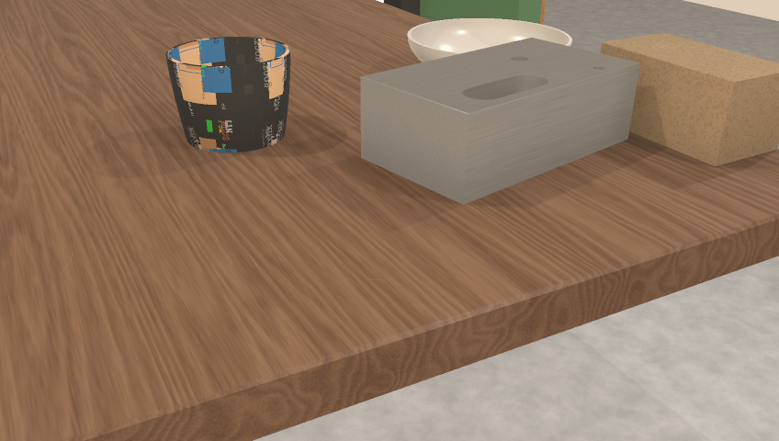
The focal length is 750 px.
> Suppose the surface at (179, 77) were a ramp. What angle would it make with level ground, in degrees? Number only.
86
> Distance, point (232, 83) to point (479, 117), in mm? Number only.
161
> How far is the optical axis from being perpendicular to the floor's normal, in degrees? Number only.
27
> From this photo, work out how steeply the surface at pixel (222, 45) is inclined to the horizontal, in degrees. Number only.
88
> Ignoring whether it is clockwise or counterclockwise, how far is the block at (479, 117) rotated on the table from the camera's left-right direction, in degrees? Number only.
41
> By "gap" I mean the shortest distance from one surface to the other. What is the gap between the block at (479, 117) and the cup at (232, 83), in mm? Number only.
57
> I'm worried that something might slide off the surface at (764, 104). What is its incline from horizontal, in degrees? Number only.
90
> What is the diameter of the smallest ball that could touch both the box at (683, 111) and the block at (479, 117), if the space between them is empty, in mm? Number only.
11
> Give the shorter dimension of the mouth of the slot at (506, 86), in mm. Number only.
24
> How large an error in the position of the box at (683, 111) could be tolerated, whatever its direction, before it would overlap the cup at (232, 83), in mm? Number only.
222
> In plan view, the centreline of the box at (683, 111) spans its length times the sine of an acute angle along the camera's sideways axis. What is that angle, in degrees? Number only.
30
